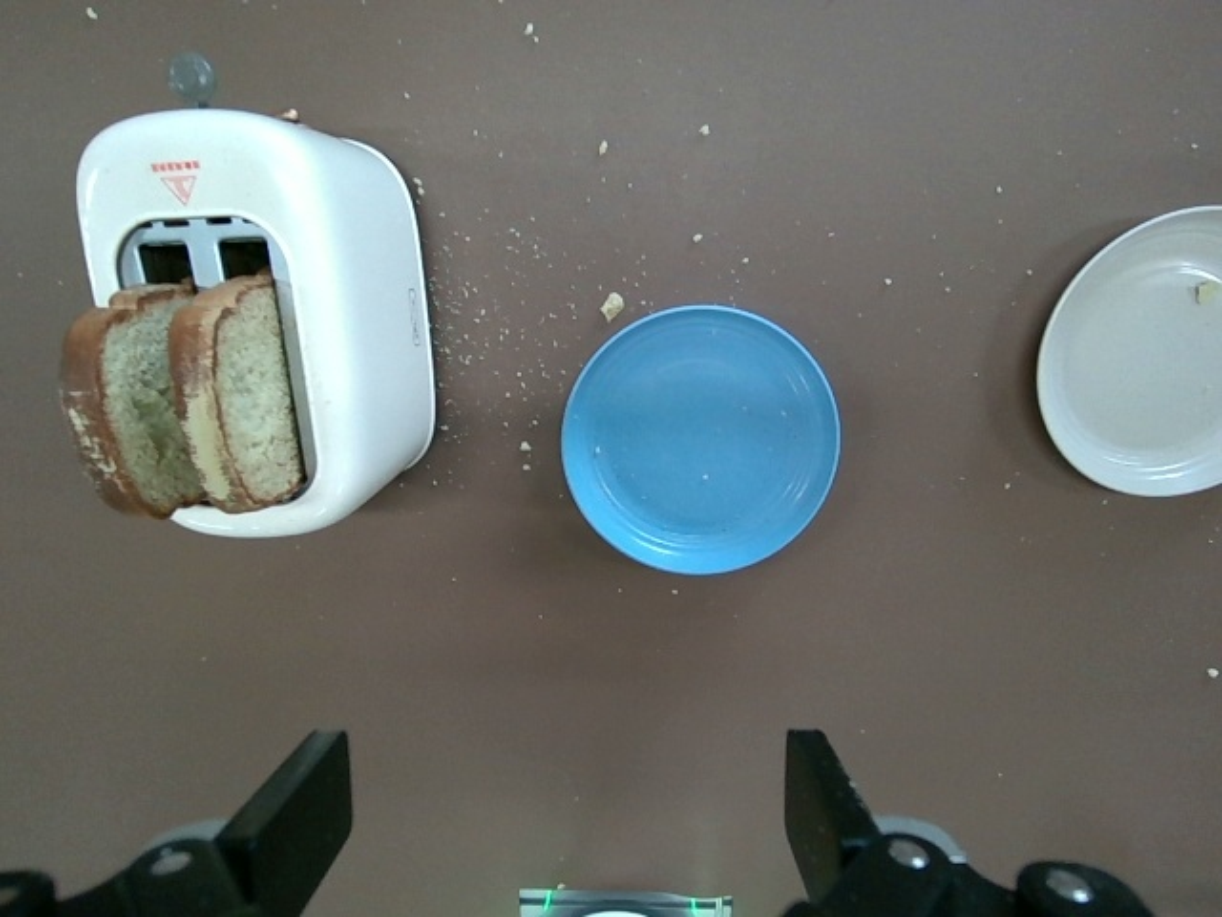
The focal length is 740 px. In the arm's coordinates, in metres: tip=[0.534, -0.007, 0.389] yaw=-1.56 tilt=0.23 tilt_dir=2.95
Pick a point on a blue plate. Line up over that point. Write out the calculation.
Blue plate: at (701, 421)
Going straight down, the gripper lands at: (626, 389)
Error right in the picture ≈ 0.054 m
Error up in the picture ≈ -0.026 m
Picture right, in the arm's axes = (cos(yaw), sin(yaw)) = (cos(-1.56), sin(-1.56)) = (0.011, -1.000)
Picture up, in the arm's axes = (-sin(yaw), cos(yaw)) = (1.000, 0.011)
Move = error right × picture right + error up × picture up = 0.054 × (0.011, -1.000) + (-0.026) × (1.000, 0.011) = (-0.025, -0.054) m
Target = tip + move = (0.534, -0.007) + (-0.025, -0.054) = (0.509, -0.061) m
Length of the move = √((-0.025)² + (-0.054)²) = 0.060 m
Lined up to begin with (within 0.02 m)? 0.060 ≥ 0.02, so no
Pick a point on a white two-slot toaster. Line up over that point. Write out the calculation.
White two-slot toaster: at (210, 195)
Going straight down, the gripper lands at: (626, 389)
Error right in the picture ≈ -0.196 m
Error up in the picture ≈ 0.131 m
Picture right, in the arm's axes = (cos(yaw), sin(yaw)) = (cos(-1.56), sin(-1.56)) = (0.011, -1.000)
Picture up, in the arm's axes = (-sin(yaw), cos(yaw)) = (1.000, 0.011)
Move = error right × picture right + error up × picture up = -0.196 × (0.011, -1.000) + 0.131 × (1.000, 0.011) = (0.129, 0.197) m
Target = tip + move = (0.534, -0.007) + (0.129, 0.197) = (0.663, 0.190) m
Length of the move = √(0.129² + 0.197²) = 0.235 m
Lined up to begin with (within 0.02 m)? 0.235 ≥ 0.02, so no
